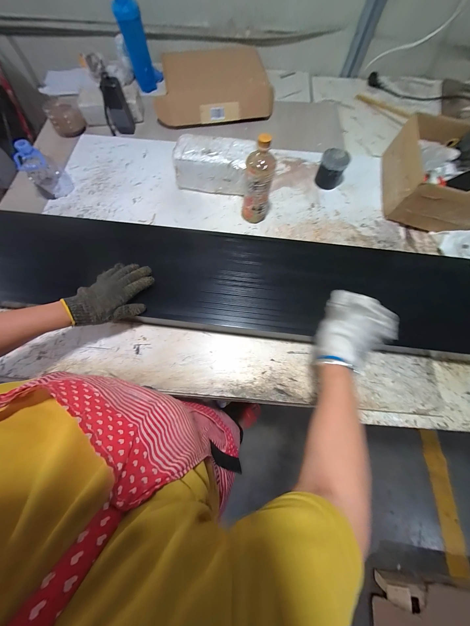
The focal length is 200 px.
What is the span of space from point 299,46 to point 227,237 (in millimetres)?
1028

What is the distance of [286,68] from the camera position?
0.896m

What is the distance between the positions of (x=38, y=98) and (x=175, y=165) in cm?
144.9

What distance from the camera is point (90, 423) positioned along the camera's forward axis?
0.179 m

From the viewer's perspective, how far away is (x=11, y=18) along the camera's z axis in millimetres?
1023

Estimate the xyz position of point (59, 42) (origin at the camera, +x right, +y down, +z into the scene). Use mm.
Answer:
(-925, -1430, 1067)

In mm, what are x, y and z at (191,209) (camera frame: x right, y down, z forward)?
(-136, -321, 628)

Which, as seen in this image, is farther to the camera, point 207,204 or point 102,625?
point 207,204

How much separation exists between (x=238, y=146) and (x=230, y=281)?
399 millimetres

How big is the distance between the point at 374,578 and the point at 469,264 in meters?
1.466

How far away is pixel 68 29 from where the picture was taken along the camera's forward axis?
99.0 cm

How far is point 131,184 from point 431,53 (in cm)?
131.4

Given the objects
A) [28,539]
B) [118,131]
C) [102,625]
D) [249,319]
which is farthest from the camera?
[118,131]

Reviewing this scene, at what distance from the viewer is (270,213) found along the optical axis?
2.043 feet

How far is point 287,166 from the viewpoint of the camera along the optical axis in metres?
0.702

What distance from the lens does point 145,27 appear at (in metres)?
0.885

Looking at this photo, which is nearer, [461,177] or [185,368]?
[185,368]

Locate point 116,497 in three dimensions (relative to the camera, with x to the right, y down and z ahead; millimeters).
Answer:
(-85, 131, 144)

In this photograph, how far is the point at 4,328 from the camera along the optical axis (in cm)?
33.3

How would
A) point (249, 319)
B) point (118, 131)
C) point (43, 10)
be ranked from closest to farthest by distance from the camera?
point (249, 319) < point (118, 131) < point (43, 10)

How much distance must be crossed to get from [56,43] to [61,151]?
0.849 m

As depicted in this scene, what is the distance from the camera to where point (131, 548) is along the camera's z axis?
0.121 m

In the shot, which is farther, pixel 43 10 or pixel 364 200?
pixel 43 10
